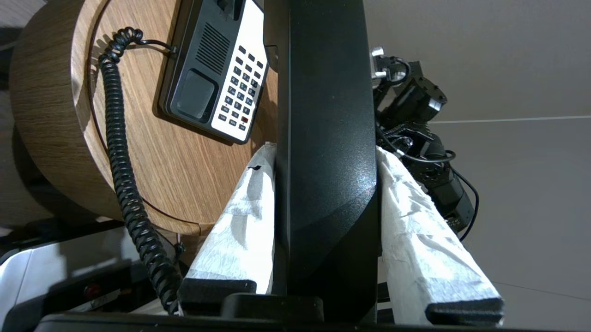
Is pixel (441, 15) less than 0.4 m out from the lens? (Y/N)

N

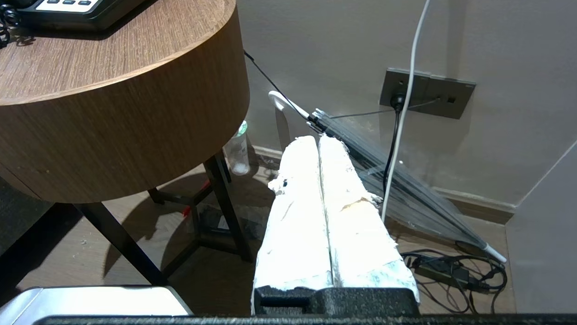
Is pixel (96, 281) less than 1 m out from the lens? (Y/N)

Y

